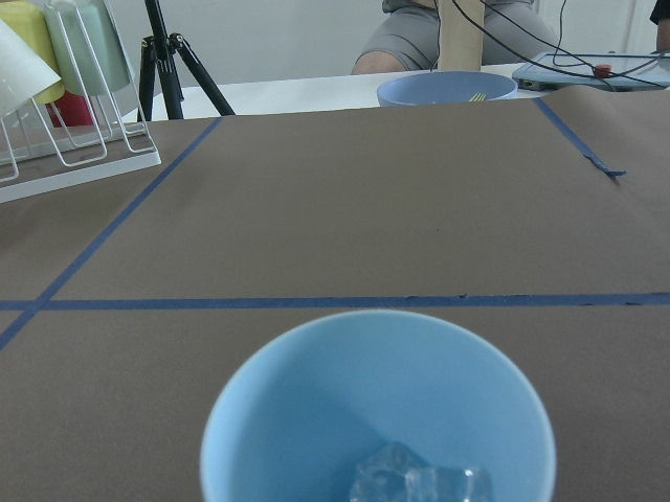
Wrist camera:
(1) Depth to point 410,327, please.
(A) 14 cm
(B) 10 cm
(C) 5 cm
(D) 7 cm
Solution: (A) 14 cm
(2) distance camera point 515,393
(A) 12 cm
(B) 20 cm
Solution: (A) 12 cm
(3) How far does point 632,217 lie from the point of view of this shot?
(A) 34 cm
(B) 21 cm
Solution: (A) 34 cm
